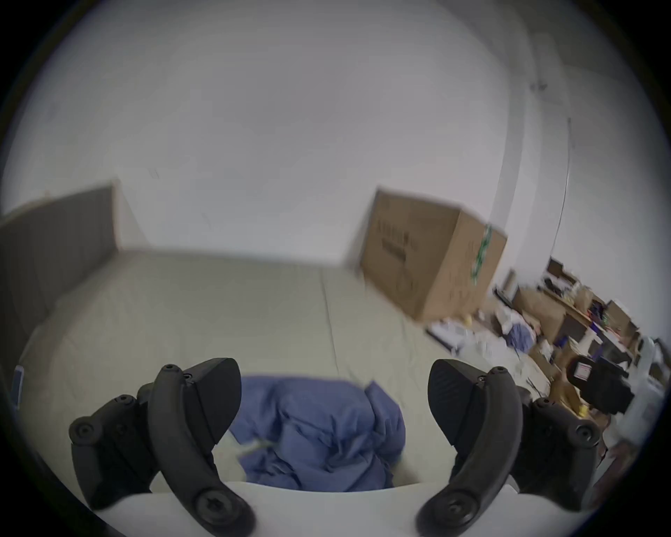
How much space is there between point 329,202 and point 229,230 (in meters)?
0.561

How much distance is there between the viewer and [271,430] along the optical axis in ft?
0.913

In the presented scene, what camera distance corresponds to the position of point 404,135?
1.018 metres

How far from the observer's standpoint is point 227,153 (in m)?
0.763

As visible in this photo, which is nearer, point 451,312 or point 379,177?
point 451,312

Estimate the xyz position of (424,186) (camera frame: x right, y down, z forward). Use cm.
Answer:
(62.8, -58.4, 123.7)

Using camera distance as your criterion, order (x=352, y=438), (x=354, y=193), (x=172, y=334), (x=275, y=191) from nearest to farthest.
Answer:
(x=352, y=438) < (x=172, y=334) < (x=275, y=191) < (x=354, y=193)

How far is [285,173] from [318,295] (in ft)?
2.058

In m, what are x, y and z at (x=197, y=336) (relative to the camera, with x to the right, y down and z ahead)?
(-0.376, 0.184, 0.437)

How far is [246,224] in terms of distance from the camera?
0.949 m

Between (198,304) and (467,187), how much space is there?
6.566 feet

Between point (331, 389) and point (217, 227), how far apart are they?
3.030 feet

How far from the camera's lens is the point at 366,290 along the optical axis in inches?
38.95

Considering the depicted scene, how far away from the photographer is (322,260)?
3.916 feet

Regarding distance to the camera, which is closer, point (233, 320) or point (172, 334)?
point (172, 334)

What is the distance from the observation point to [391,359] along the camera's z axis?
0.550m

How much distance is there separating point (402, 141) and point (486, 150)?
1.135m

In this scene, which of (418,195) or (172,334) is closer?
(172,334)

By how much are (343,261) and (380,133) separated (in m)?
0.827

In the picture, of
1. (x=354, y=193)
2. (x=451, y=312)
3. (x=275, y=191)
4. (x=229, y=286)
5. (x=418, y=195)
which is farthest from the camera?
(x=418, y=195)

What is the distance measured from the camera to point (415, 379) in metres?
0.484

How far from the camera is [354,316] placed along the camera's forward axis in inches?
29.15

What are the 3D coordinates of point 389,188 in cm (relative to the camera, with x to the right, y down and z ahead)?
(33.6, -50.5, 115.2)
